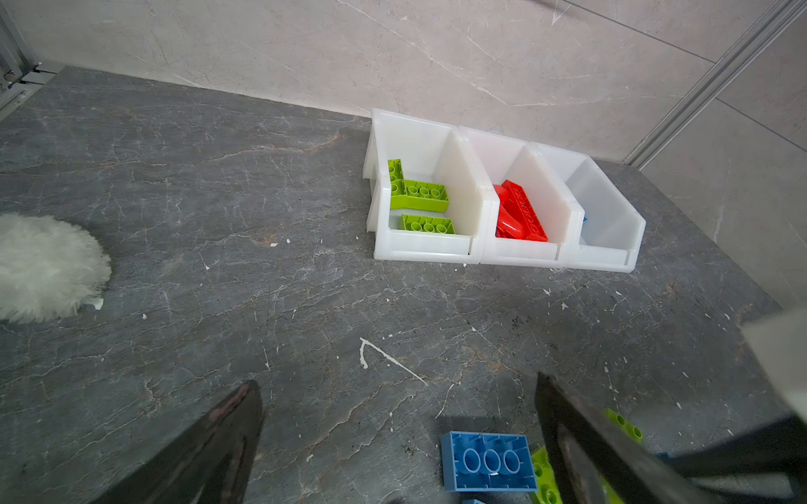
<question>Would the blue lego at 486,460 need a longer hook than the red studded plastic brick at 519,224 to pull it in to the camera?</question>
<answer>no</answer>
<question>Printing this photo line by line beginning at the top, would the blue lego at 486,460 start printing later than the lime green brick at 433,224?</question>
<answer>yes</answer>
